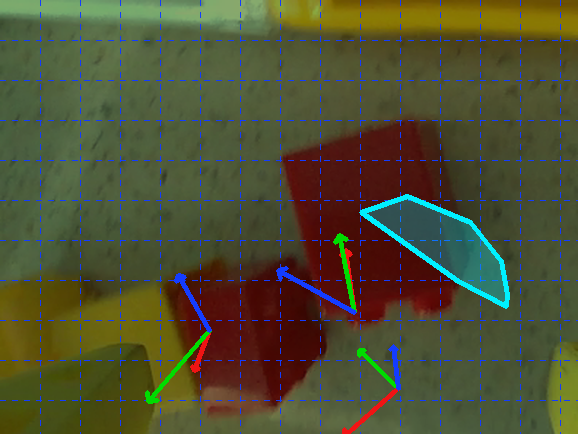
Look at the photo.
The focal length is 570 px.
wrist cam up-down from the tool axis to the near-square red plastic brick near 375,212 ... up: 0.7 cm
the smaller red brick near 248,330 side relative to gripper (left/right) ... left
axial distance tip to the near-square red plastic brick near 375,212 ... 3.8 cm
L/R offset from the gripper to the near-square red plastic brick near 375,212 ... right: 0.6 cm
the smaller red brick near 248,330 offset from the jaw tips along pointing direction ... 3.5 cm
